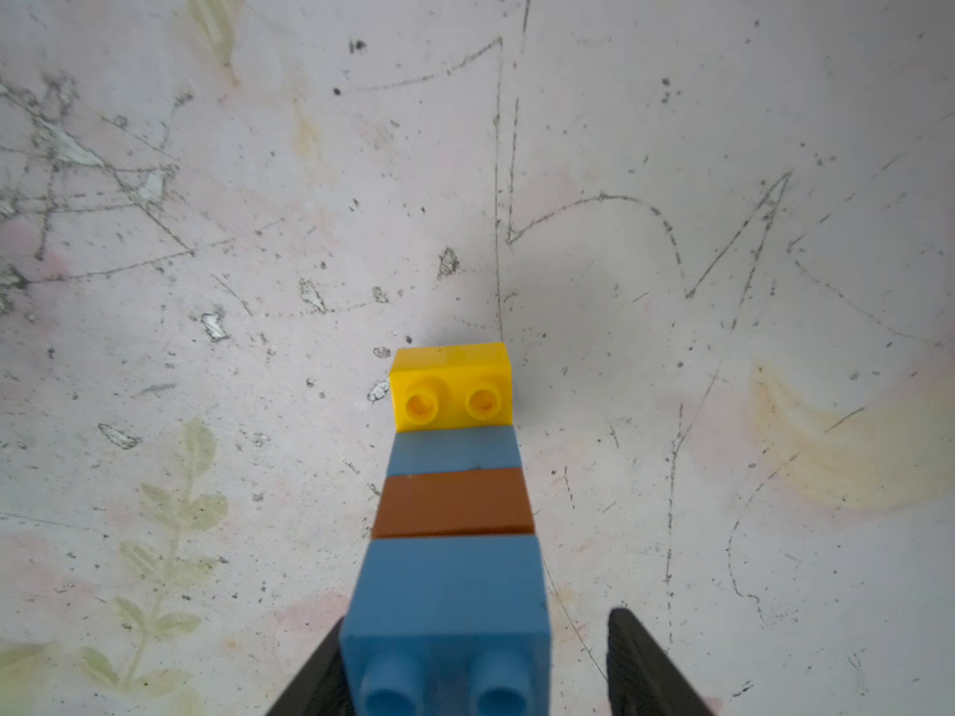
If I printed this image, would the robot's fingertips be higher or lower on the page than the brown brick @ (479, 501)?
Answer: Lower
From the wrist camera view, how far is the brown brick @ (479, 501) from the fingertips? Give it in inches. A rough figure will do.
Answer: 1 inch
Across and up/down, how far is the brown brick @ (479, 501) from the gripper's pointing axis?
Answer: Left: 1 millimeter / up: 27 millimeters
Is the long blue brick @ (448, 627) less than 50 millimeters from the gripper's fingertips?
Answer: Yes
